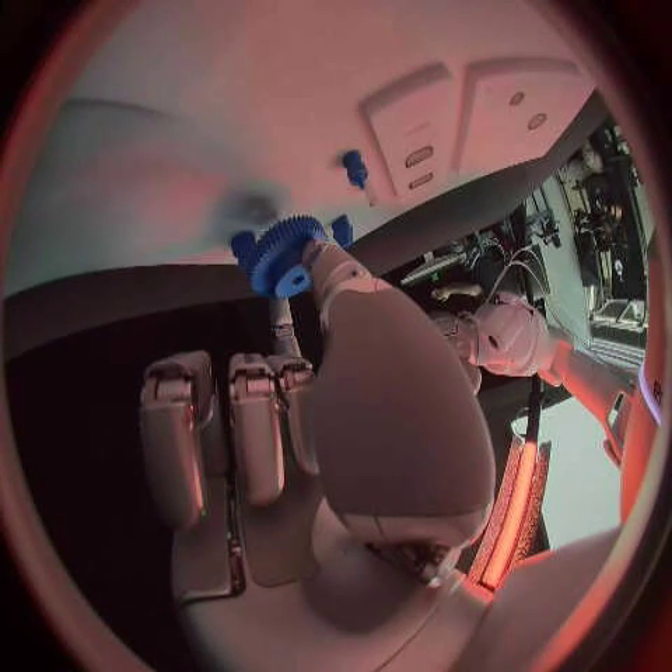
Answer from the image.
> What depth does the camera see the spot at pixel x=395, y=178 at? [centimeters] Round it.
Estimated at 13 cm.
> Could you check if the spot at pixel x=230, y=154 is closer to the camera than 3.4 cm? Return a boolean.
false
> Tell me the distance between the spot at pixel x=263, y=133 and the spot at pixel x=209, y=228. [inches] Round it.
About 3 in.
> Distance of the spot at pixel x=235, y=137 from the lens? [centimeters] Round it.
6 cm or so.
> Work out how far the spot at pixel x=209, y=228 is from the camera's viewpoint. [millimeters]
Close to 112 mm.
